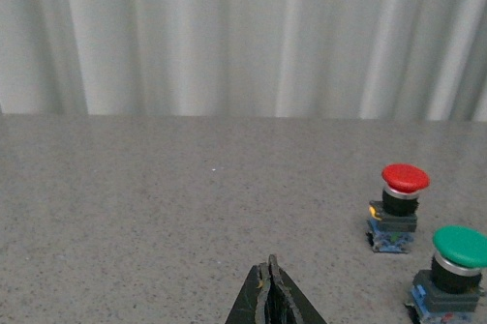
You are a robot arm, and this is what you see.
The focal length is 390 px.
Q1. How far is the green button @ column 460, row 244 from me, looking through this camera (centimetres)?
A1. 24.4

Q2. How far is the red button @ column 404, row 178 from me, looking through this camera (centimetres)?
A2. 32.0

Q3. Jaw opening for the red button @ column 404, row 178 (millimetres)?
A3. 36

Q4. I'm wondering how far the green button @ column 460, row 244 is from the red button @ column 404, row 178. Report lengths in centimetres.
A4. 8.7

